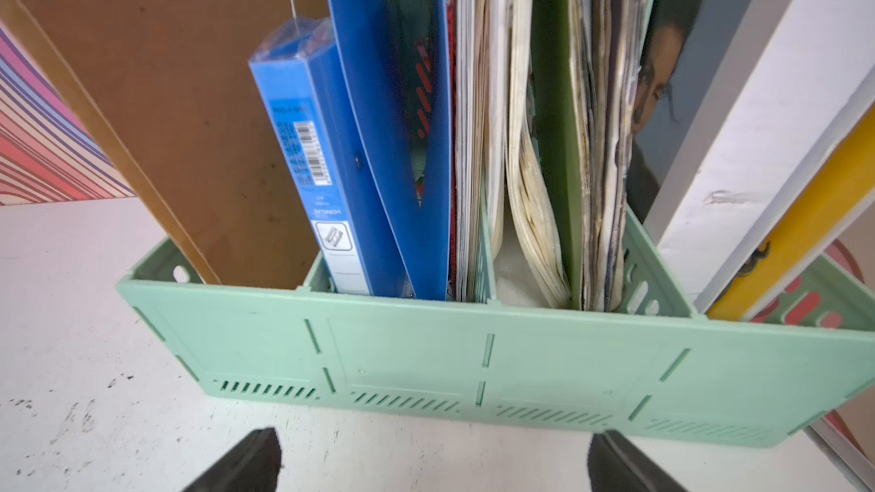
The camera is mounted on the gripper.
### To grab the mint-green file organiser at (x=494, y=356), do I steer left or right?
right

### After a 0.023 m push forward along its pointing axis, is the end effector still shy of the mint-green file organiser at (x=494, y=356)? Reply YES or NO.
YES

